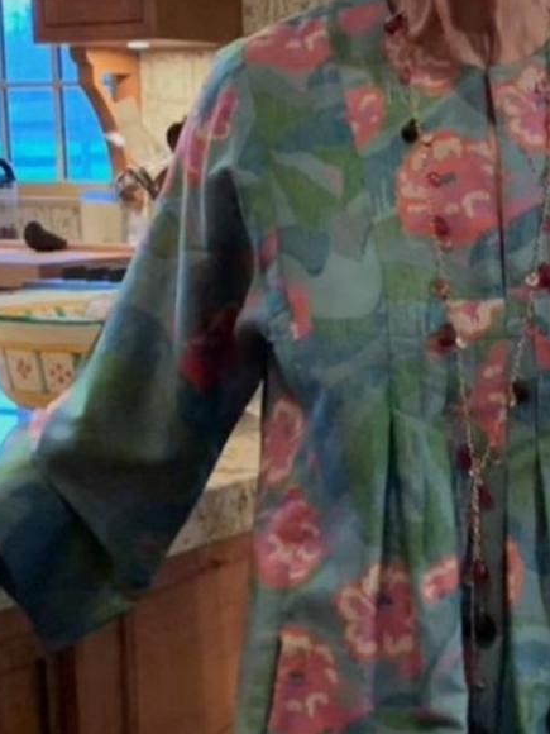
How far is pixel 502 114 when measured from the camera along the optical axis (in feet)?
3.17

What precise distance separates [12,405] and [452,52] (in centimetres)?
86

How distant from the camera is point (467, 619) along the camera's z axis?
950mm

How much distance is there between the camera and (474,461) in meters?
0.94

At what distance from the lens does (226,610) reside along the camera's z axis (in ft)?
4.64

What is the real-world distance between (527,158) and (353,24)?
0.53 feet

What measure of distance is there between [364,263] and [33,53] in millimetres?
3828

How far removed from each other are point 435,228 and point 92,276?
8.51 ft

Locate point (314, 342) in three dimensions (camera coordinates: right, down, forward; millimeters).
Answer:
(26, -16, 944)

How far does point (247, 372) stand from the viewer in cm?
103

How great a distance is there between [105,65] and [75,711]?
9.76 feet

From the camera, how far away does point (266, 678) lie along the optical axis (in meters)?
0.98

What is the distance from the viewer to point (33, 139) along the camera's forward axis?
460cm

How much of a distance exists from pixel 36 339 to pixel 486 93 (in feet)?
1.81

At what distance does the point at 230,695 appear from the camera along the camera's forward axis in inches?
55.9

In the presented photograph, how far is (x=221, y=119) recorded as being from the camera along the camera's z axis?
1.00 metres

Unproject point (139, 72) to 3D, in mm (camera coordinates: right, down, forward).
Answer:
(-380, -831, 4042)

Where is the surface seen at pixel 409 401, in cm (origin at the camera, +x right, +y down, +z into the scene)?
(9, 2, 94)
